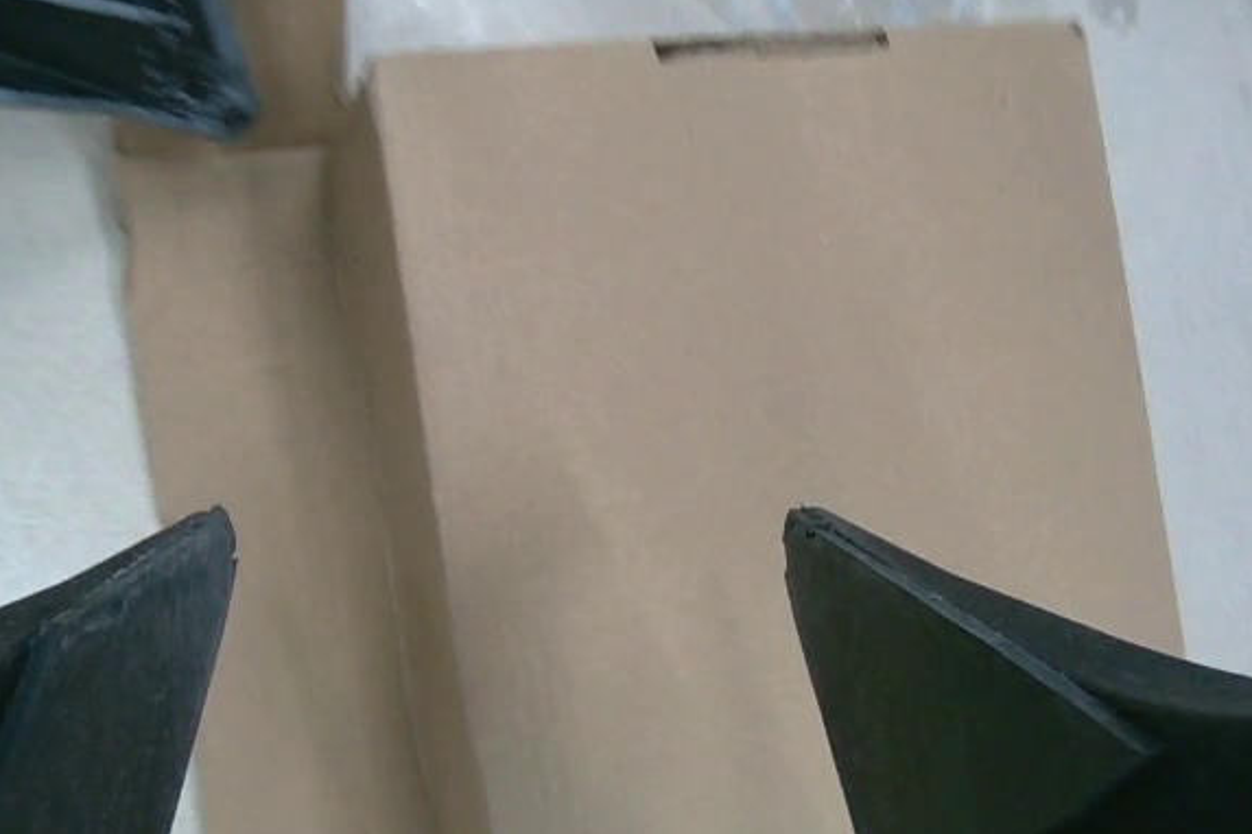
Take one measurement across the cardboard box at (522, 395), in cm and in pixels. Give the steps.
Actual span ≈ 24.3 cm
Endpoints: (140, 399), (1138, 391)
Span in pixels = √((1138 − 140)² + (399 − 391)²) = 998 px
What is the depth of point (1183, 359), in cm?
32.0
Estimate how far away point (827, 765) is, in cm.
20.3
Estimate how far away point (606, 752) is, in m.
0.190
